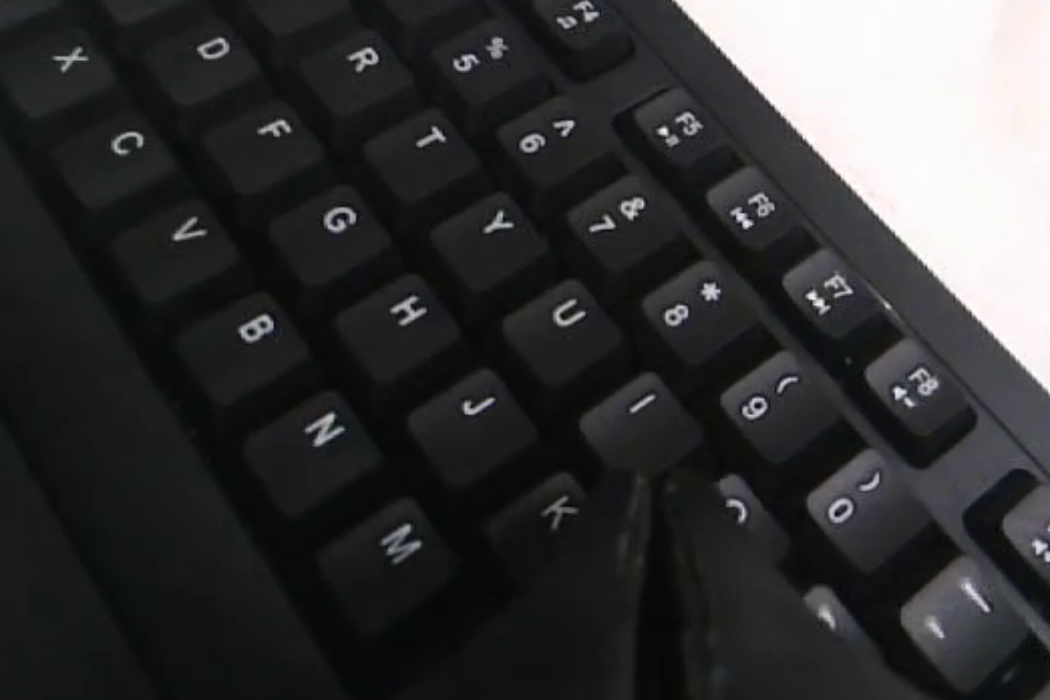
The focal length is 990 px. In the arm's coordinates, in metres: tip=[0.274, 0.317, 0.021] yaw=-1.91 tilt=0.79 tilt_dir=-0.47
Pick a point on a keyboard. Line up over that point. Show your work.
Keyboard: at (445, 236)
Going straight down, the gripper lands at: (633, 610)
Gap right in the picture ≈ -0.029 m
Gap up in the picture ≈ 0.055 m
Picture right, in the arm's axes = (cos(yaw), sin(yaw)) = (cos(-1.91), sin(-1.91)) = (-0.333, -0.943)
Picture up, in the arm's axes = (-sin(yaw), cos(yaw)) = (0.943, -0.333)
Move = gap right × picture right + gap up × picture up = -0.029 × (-0.333, -0.943) + 0.055 × (0.943, -0.333) = (0.062, 0.009) m
Target = tip + move = (0.274, 0.317) + (0.062, 0.009) = (0.336, 0.326) m
Length of the move = √(0.062² + 0.009²) = 0.063 m
Lined up before moving (within 0.02 m)? 0.063 ≥ 0.02, so no
